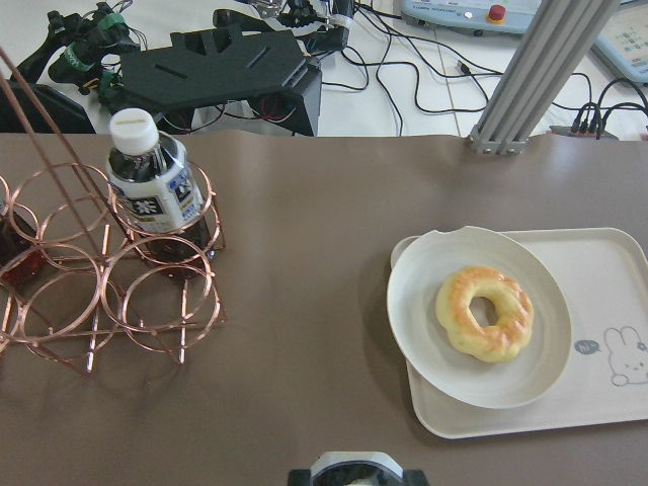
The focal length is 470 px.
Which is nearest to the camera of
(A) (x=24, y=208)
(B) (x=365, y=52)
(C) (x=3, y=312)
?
(C) (x=3, y=312)

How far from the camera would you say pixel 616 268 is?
21.80 inches

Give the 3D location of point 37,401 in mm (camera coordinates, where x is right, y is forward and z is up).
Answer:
(-268, 438, -146)

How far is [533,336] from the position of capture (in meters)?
0.501

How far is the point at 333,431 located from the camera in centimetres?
44.5

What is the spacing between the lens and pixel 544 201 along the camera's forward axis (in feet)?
1.948

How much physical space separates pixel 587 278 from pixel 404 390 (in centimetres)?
26.0

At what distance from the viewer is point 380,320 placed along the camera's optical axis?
501 mm

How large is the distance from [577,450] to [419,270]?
23.0 centimetres

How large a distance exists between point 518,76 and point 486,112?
0.249 feet

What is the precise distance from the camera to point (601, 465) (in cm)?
44.9

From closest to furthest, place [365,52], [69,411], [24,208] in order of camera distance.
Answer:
[69,411]
[24,208]
[365,52]

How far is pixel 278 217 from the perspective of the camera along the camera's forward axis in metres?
0.554

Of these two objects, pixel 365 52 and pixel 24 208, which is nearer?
pixel 24 208

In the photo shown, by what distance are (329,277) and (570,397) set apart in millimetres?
275

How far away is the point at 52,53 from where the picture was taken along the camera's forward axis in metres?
0.724

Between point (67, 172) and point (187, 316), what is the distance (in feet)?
0.806

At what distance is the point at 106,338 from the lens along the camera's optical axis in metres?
0.469

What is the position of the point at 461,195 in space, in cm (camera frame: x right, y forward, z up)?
(17.1, 58.8, 6.2)

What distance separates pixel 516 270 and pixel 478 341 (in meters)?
0.117

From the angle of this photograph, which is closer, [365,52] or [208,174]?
[208,174]

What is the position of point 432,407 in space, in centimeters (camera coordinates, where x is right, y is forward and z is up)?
(10.6, 46.0, -15.8)

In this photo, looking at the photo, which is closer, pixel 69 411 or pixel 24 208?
pixel 69 411
